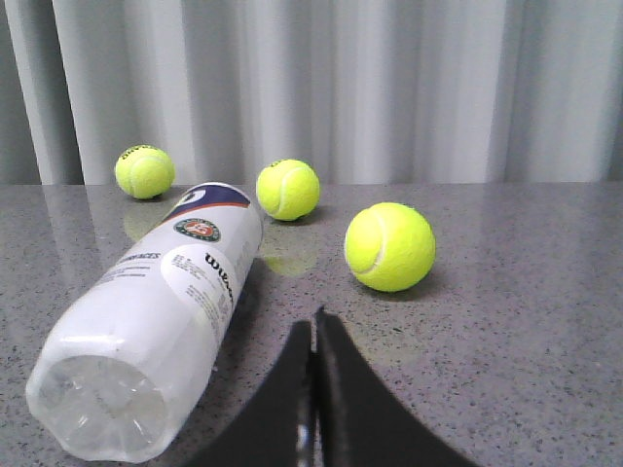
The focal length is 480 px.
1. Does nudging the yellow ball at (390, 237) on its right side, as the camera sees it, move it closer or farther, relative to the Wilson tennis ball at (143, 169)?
closer
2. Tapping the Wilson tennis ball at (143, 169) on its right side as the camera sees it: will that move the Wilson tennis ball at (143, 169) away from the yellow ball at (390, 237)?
yes
